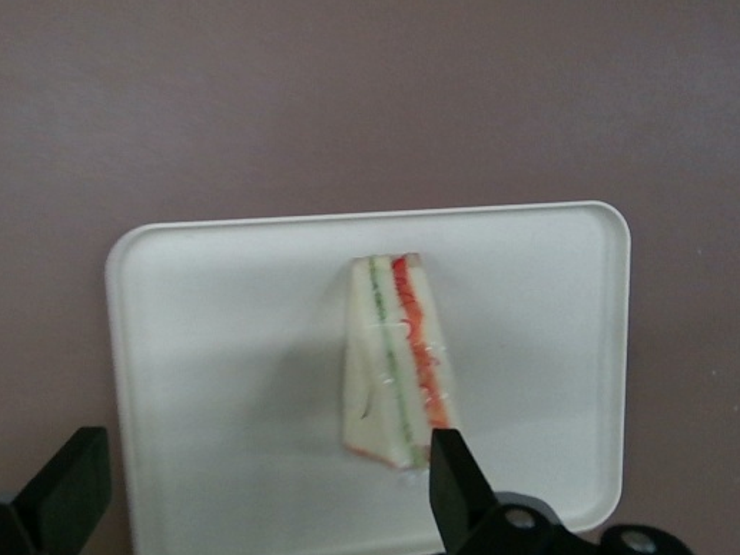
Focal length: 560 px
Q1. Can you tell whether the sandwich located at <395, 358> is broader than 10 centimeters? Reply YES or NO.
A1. NO

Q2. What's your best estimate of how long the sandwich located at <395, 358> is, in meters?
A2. 0.137 meters

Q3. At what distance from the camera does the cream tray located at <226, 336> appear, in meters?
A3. 0.384 meters

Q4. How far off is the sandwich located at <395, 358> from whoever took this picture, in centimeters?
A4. 35.2 centimeters

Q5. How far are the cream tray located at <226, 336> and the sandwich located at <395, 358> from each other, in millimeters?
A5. 117 millimeters

